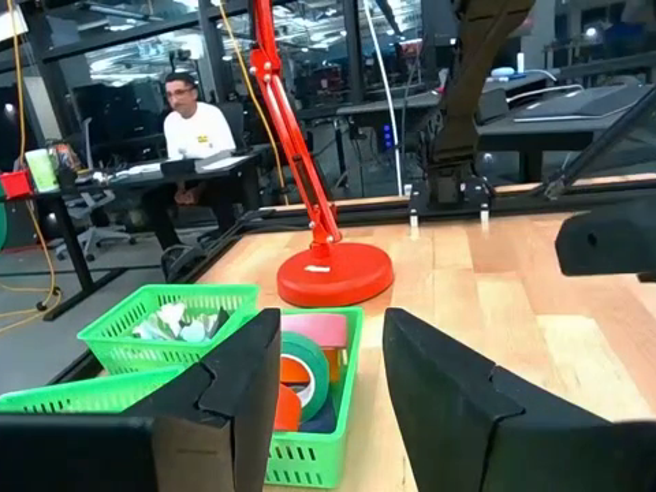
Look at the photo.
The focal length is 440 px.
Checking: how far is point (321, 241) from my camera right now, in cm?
57.3
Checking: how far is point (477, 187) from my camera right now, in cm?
75.2
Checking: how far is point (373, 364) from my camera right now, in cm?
41.7
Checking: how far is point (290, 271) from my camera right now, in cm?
56.9
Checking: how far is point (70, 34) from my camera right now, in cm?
345.4
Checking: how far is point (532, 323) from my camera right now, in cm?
44.6
